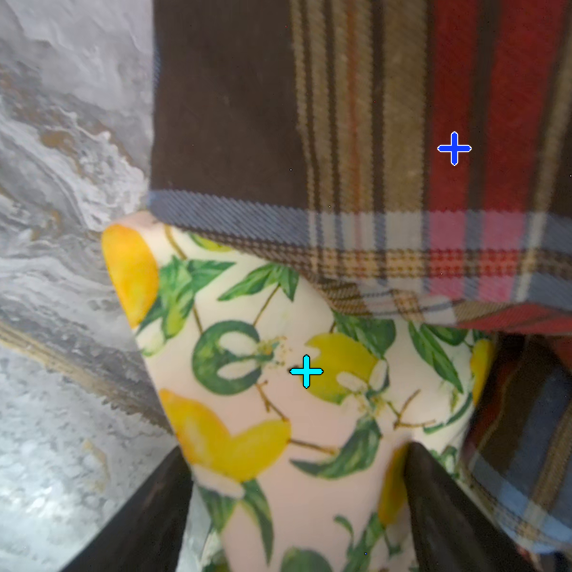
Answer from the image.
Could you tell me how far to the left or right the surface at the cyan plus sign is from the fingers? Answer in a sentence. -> It's 0.004 m to the right.
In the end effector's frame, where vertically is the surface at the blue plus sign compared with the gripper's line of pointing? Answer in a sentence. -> It's 0.081 m up.
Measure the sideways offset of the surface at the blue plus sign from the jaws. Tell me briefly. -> Just about 0.028 m to the right.
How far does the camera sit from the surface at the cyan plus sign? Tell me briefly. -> Close to 0.090 m.
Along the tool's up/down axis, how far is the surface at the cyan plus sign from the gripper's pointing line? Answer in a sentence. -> Offset is 0.025 m up.
